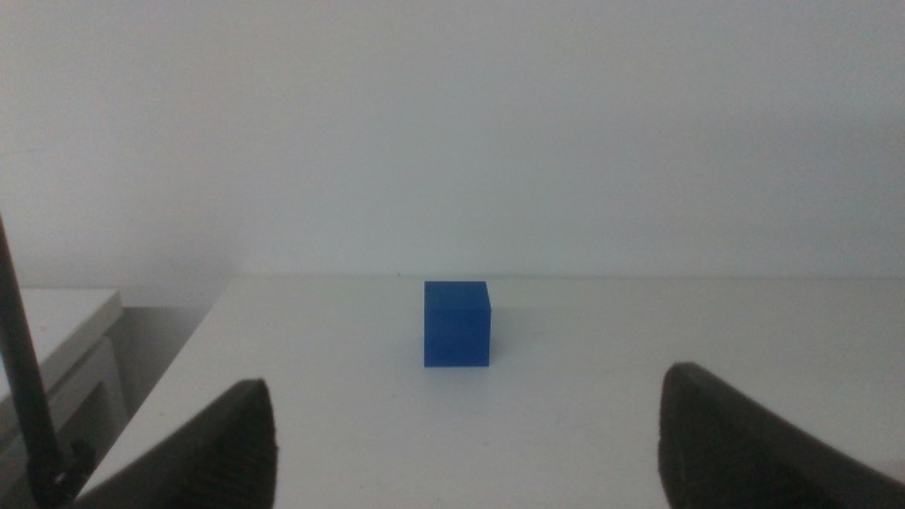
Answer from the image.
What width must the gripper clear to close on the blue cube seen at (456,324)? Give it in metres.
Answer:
0.049 m
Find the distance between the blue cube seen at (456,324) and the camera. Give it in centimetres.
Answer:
47.7 cm.
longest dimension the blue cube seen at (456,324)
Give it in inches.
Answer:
2.7 in, roughly.
